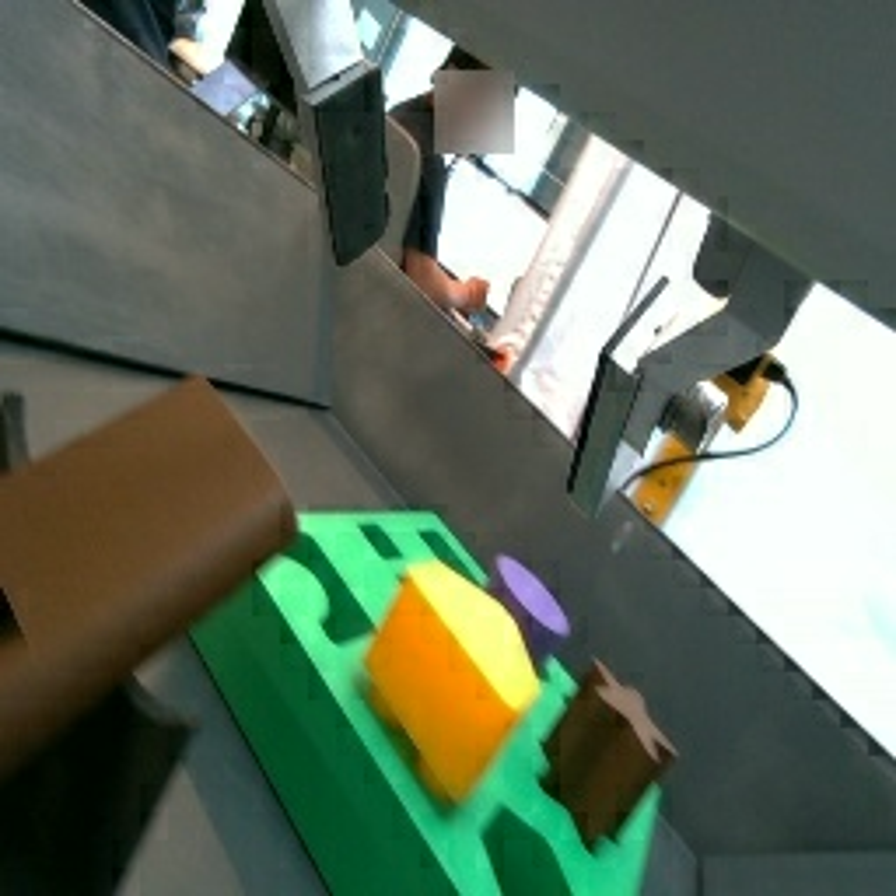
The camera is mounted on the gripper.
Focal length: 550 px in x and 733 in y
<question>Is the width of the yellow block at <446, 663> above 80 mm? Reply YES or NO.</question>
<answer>NO.</answer>
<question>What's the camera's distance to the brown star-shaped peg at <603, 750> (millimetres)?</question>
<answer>279 mm.</answer>
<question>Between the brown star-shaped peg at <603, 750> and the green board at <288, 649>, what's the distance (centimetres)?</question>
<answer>16.3 cm.</answer>
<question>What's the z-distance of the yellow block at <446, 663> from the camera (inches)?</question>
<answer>8.7 in.</answer>
